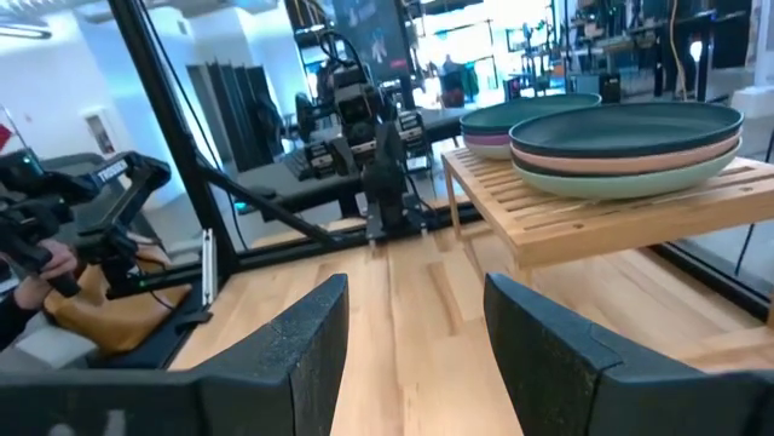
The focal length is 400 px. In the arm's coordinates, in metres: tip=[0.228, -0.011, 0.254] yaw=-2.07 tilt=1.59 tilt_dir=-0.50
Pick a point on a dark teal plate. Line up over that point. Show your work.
Dark teal plate: at (637, 128)
Going straight down, the gripper lands: below the image
Error right in the image ~ 0.267 m
Error up in the image ~ 0.352 m
Image right, in the arm's axes = (cos(yaw), sin(yaw)) = (cos(-2.07), sin(-2.07)) = (-0.479, -0.878)
Image up, in the arm's axes = (-sin(yaw), cos(yaw)) = (0.878, -0.479)
Move = error right * image right + error up * image up = 0.267 * (-0.479, -0.878) + 0.352 * (0.878, -0.479) = (0.181, -0.403) m
Target = tip + move = (0.228, -0.011) + (0.181, -0.403) = (0.409, -0.414) m
Length of the move = sqrt(0.181**2 + (-0.403)**2) = 0.442 m
Already lined up (within 0.02 m)? 0.442 >= 0.02, so no
